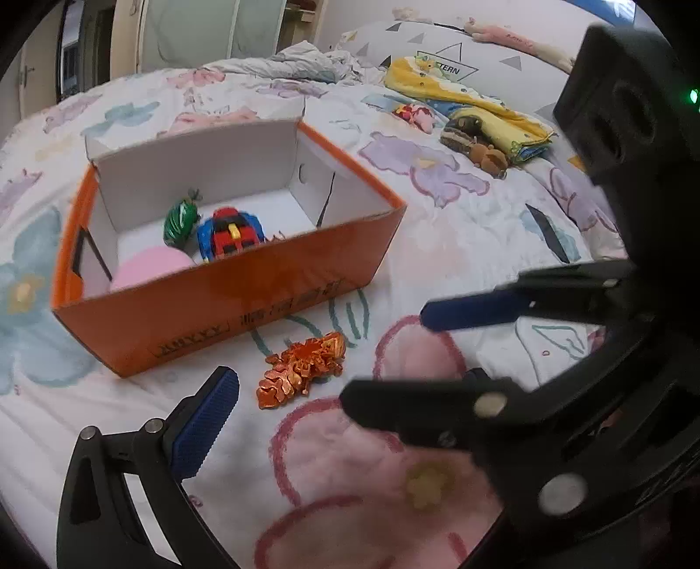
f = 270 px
### If the screen darkens row by row starting at the bottom, which of the brown plush toy at (476,146) or the red-and-blue toy car goes dark first?
the red-and-blue toy car

### The gripper is over the red-and-blue toy car and must go to the small red toy at (409,111). Which way across the image should it move, left or right?
right

### Relative to the red-and-blue toy car, is steering to the left a move toward or away from it?
toward

### In standard image coordinates, where y grows downward, which of the orange dragon toy at (302,370) or the brown plush toy at (476,146) has the larger y value?
the orange dragon toy

### Sweeping sideways from the photo's centre, which direction gets you to the edge without ever passing the yellow folded cloth at (476,104), right or left?
left

### After a horizontal flip of the image, would the green toy at (179,216) sit on the right side of the orange dragon toy at (302,370)?
yes

